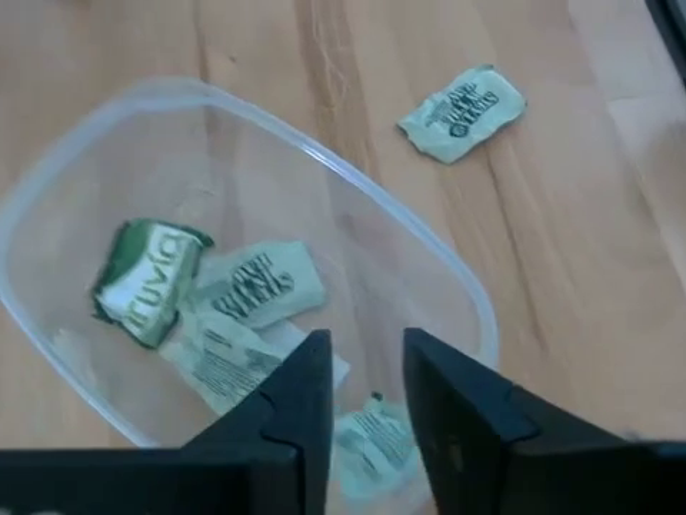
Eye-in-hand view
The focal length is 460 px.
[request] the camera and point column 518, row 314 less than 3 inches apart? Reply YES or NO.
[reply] NO
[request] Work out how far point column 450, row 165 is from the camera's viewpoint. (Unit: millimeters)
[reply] The camera is 203 millimeters from point column 450, row 165.
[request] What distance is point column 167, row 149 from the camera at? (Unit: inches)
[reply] Close to 7.5 inches.
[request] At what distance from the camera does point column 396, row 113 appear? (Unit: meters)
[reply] Close to 0.208 meters.
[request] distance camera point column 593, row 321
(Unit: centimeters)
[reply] Around 18.9 centimeters.
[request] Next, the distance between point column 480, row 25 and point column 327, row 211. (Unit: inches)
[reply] 5.0 inches
